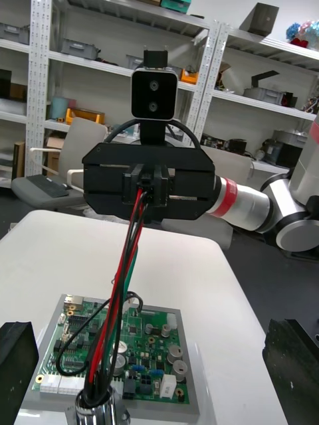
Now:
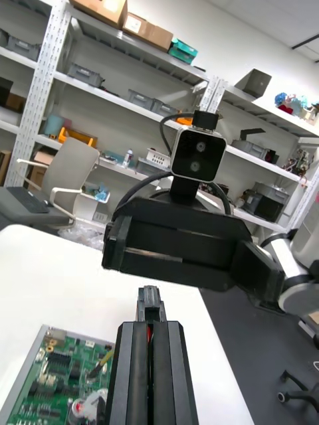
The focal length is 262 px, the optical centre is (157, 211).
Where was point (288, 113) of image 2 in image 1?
[303, 47]
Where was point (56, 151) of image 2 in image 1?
[65, 134]
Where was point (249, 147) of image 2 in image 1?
[263, 94]
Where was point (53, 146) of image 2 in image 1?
[62, 129]
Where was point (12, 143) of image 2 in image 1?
[24, 133]
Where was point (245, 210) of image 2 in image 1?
[266, 161]
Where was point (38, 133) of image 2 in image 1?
[46, 118]
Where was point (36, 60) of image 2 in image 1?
[28, 44]
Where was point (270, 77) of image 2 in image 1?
[277, 8]
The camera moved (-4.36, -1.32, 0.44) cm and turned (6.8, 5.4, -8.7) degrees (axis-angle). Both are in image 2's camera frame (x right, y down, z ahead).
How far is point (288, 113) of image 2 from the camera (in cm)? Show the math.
In image 1: (303, 47)
Lens distortion: too large to triangulate
Depth ≈ 269.3 cm
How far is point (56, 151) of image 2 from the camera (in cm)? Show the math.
In image 1: (65, 134)
Lens distortion: small
Corrected for the turn = (65, 134) rotated by (-6.8, -5.4, 8.7) degrees = (50, 150)
Parallax in x = 50 - 56 = -6 px, too small to triangulate
Depth ≈ 263.1 cm
